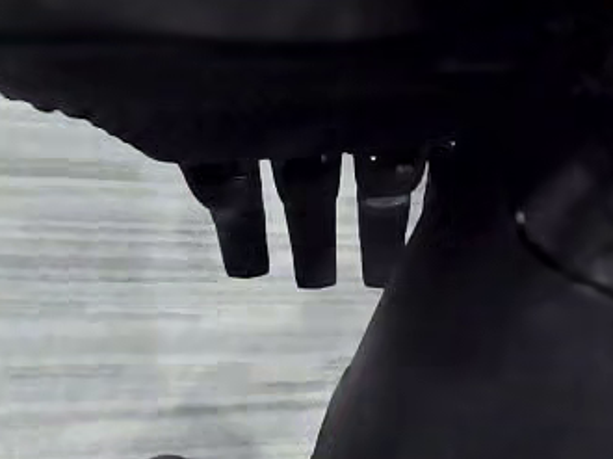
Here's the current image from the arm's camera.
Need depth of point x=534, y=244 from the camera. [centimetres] About 5.4 cm from the camera.
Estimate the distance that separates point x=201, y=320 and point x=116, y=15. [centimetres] Just about 56.5 cm.
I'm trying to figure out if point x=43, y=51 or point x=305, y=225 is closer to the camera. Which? Point x=43, y=51, I think.
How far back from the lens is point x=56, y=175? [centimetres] 64.7 cm from the camera.
